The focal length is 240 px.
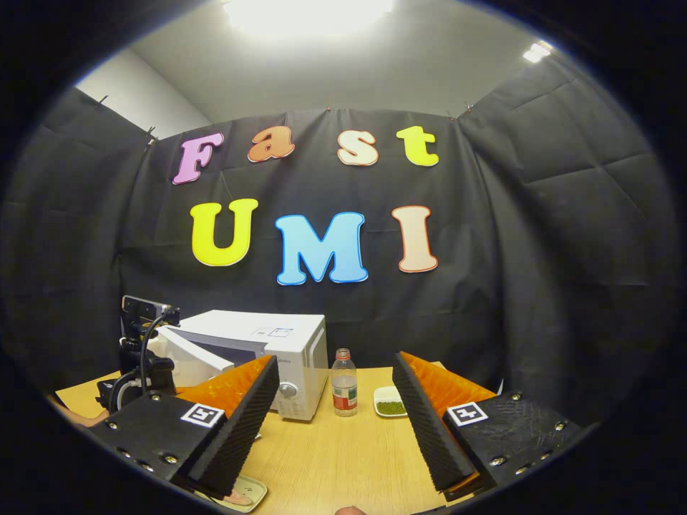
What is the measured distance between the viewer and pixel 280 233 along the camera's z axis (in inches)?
35.92

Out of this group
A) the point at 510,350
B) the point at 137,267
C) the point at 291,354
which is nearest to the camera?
the point at 291,354

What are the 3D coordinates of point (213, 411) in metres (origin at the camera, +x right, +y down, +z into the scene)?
(-0.051, 0.069, 0.060)

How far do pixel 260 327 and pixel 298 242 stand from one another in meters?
0.45

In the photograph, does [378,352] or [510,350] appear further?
[378,352]

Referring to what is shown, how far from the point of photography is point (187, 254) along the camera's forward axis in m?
0.88

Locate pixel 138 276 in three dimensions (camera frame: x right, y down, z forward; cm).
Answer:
(-104.8, 10.2, 82.6)

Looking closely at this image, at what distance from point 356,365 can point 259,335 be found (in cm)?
53.6

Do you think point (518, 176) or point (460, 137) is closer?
point (518, 176)

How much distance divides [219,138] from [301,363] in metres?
1.30

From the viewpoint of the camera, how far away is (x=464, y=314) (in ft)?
2.72

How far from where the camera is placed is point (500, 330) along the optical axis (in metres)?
0.79

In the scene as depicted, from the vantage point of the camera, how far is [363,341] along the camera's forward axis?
856 mm

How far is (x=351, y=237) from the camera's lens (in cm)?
89.7

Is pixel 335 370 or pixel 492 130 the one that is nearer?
pixel 335 370

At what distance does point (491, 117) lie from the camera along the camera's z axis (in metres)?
0.68

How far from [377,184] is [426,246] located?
0.36 metres

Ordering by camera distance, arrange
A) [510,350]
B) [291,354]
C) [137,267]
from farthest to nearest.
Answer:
[137,267]
[510,350]
[291,354]

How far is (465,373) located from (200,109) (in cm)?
340.8

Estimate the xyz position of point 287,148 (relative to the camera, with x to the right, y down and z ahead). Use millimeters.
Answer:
(-267, -605, 982)

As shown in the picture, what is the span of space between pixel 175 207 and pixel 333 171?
2.670ft

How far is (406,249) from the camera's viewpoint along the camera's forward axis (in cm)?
88.7

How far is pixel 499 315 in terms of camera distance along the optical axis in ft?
2.61
